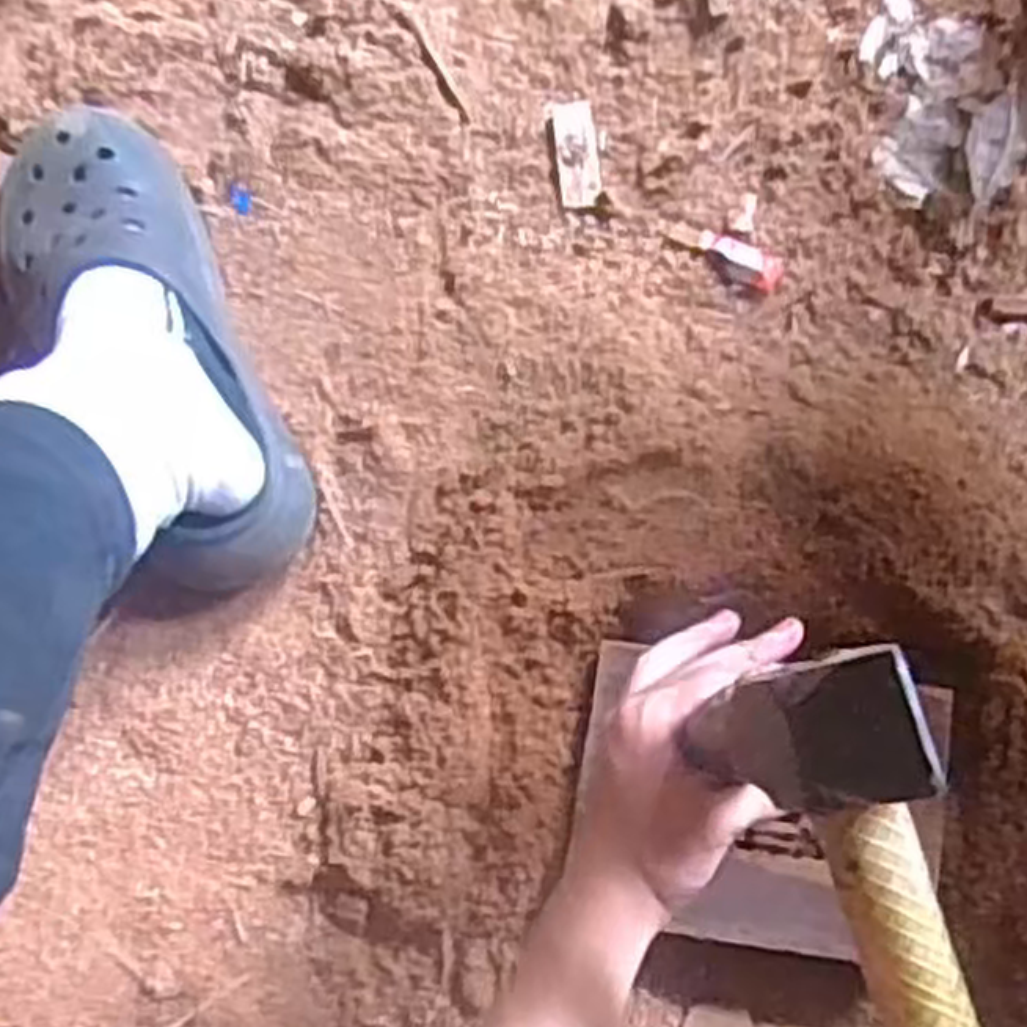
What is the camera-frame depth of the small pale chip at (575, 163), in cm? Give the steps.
Edge pixels: (569, 102), (584, 212)
Real size across the line of sight ≈ 6.3 cm
Size in the image = sqrt((584 - 569)^2 + (212 - 102)^2) = 111 px
Focal length ≈ 1230 px
Depth = focal length * real size / size in the image = 1230 * 6.3 / 111 = 69.8 cm
